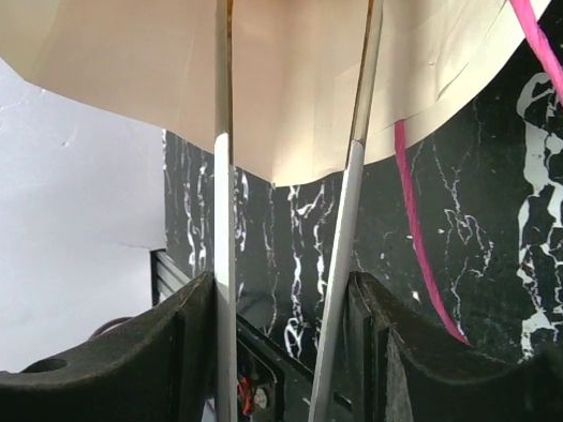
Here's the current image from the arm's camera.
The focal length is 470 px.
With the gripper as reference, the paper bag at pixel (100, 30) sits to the left.
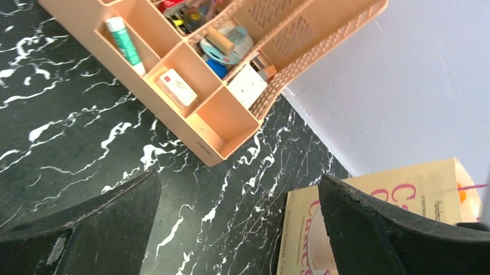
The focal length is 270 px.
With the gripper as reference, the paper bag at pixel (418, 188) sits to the right.
